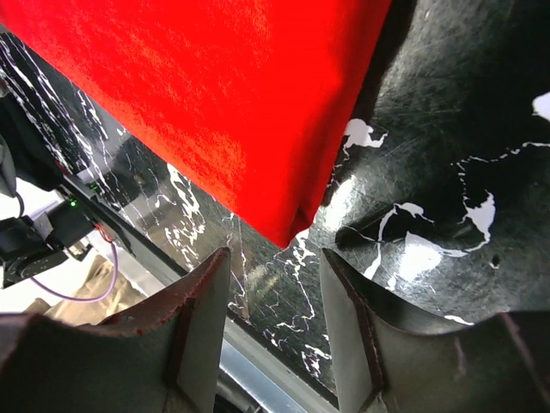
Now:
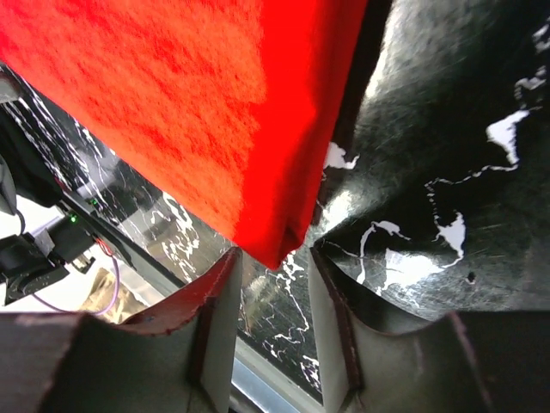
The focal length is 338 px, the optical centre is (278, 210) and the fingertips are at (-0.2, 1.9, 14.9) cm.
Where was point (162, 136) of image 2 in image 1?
[175, 108]
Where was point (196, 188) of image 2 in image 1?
[208, 162]
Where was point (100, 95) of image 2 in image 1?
[111, 64]
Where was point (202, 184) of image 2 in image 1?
[215, 159]
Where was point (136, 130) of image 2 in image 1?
[147, 102]
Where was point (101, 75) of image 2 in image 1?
[114, 43]
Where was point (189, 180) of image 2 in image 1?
[201, 154]
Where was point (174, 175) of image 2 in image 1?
[185, 149]
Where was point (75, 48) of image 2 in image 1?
[87, 15]
